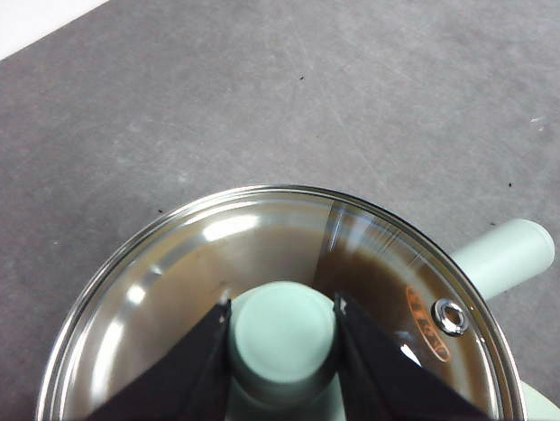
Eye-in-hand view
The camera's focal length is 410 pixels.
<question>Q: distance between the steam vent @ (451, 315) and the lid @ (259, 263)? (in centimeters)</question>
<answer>7.6</answer>
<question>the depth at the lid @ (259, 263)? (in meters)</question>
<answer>0.171</answer>
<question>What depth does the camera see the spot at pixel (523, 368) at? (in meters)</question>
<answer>0.297</answer>
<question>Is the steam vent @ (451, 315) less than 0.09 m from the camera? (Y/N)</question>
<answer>N</answer>
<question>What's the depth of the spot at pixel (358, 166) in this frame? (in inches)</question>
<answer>15.7</answer>
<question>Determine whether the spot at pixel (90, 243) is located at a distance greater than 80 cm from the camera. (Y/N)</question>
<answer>N</answer>
